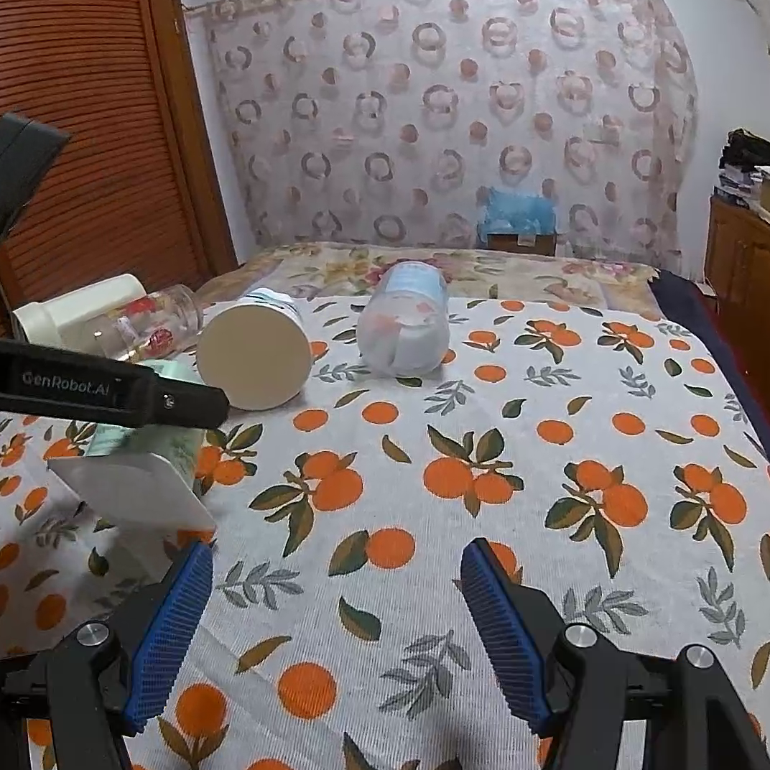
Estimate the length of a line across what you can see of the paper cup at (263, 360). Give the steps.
Physical span ≈ 6.9 cm
Edge pixels: (226, 308), (290, 399)
Span in the image = √((290 - 226)² + (399 - 308)²) = 111 px
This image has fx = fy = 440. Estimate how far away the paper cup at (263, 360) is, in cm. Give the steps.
Distance from the camera = focal length · physical span / span in the image = 440 · 6.9 / 111 = 27.4 cm
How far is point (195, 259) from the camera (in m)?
1.35
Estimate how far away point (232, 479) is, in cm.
23.5
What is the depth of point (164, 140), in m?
1.10
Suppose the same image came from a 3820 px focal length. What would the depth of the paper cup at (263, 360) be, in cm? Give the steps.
Distance from the camera = focal length · physical span / span in the image = 3820 · 6.9 / 111 = 237.5 cm
